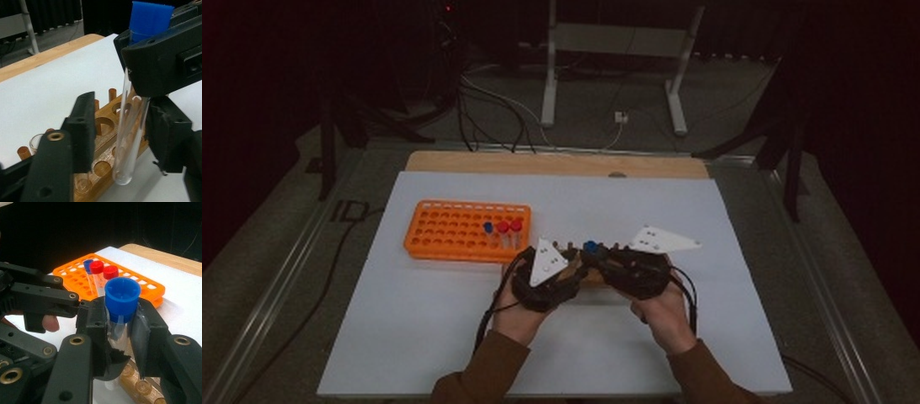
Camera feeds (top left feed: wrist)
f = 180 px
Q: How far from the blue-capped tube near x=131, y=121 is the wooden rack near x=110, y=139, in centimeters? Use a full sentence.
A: As the crow flies, the wooden rack near x=110, y=139 to the blue-capped tube near x=131, y=121 is 7.6 centimetres.
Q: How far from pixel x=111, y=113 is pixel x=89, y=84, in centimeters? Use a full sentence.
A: As the crow flies, pixel x=89, y=84 to pixel x=111, y=113 is 19.4 centimetres.
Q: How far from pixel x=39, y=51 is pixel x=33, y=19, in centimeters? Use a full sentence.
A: As the crow flies, pixel x=33, y=19 to pixel x=39, y=51 is 49.2 centimetres.
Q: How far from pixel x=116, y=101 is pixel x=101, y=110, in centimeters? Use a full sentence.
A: As the crow flies, pixel x=101, y=110 to pixel x=116, y=101 is 2.1 centimetres.
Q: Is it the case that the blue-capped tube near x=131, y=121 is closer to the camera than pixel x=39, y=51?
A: yes
